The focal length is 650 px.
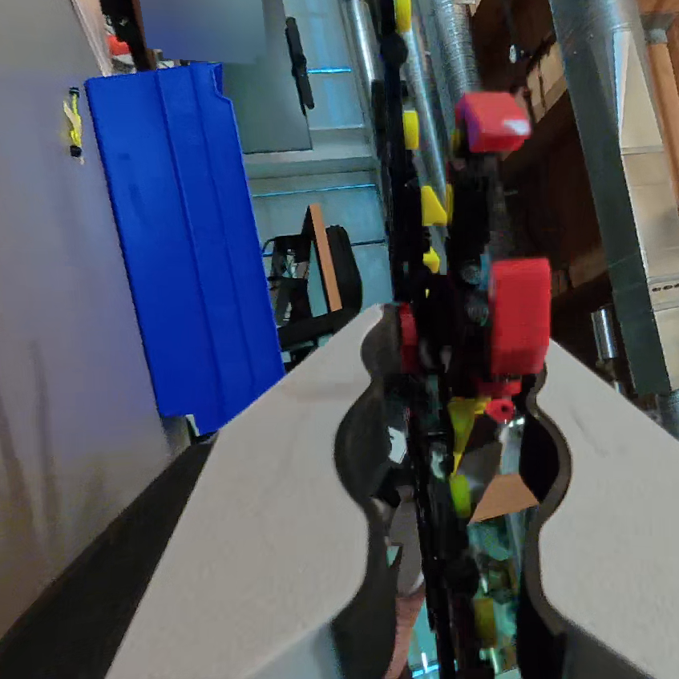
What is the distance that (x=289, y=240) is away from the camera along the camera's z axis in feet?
7.125

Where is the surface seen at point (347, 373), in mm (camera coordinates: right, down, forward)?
(3, 6, 113)

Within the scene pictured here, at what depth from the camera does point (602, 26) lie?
2932 mm

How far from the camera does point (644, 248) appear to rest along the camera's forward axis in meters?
2.806

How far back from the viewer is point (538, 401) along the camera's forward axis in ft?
0.331

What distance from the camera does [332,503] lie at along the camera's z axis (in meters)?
0.085

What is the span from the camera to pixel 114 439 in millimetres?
363

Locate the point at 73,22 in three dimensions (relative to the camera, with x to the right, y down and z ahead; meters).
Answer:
(-0.194, -0.242, 0.573)

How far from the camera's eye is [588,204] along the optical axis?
445.4 centimetres

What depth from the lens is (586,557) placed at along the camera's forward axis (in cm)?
7.1

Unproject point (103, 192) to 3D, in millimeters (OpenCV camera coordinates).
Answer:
(-163, -104, 528)

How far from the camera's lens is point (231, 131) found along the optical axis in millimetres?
554

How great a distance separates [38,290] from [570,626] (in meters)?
0.262
